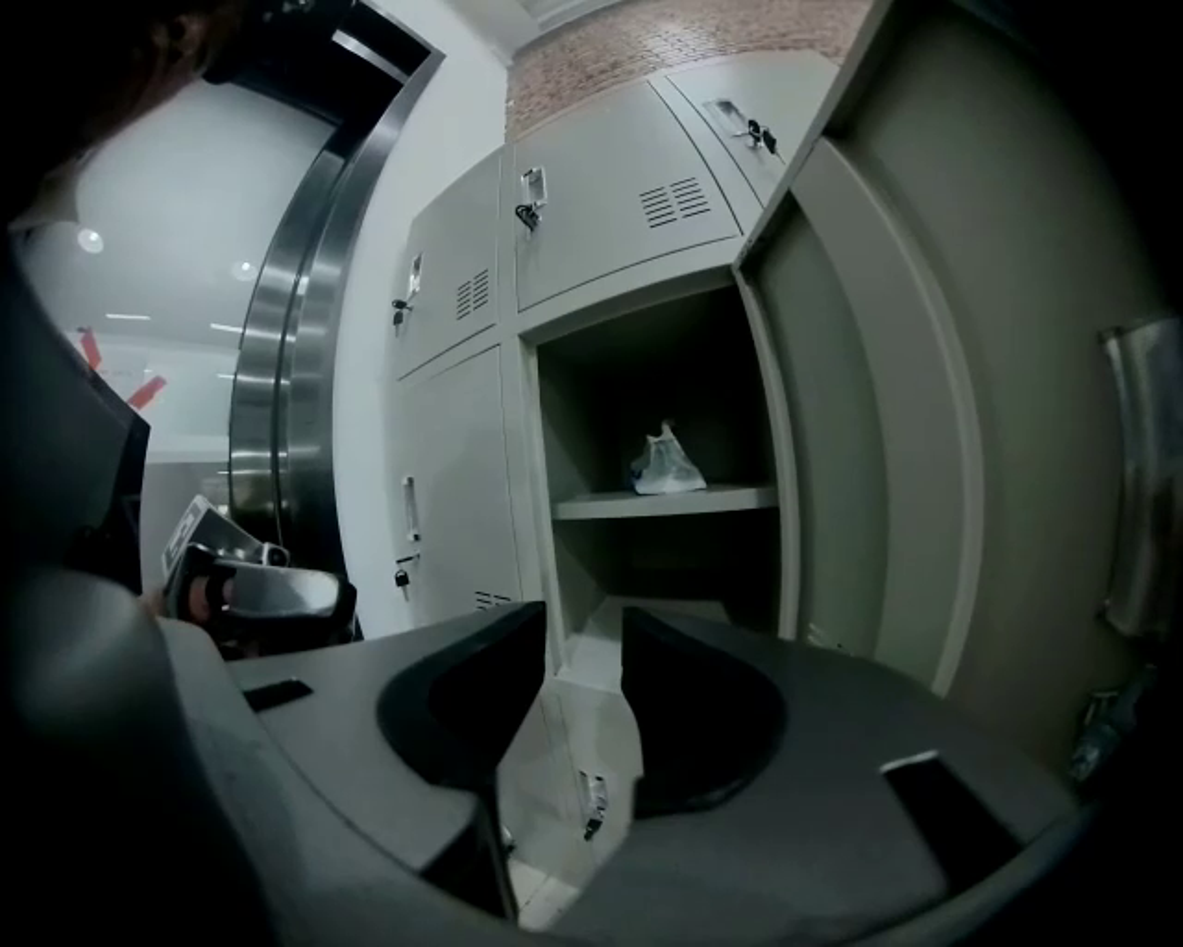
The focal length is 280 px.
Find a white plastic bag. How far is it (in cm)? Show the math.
Position in the image: (662, 468)
Edge pixels: (635, 486), (685, 454)
Size in the image = √((685 - 635)² + (486 - 454)²) = 59 px
Actual size ≈ 7.8 cm
Distance = focal length · actual size / size in the image = 280 · 7.8 / 59 = 37.0 cm
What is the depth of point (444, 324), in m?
0.383
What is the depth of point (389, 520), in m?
0.471
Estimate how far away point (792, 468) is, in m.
0.197
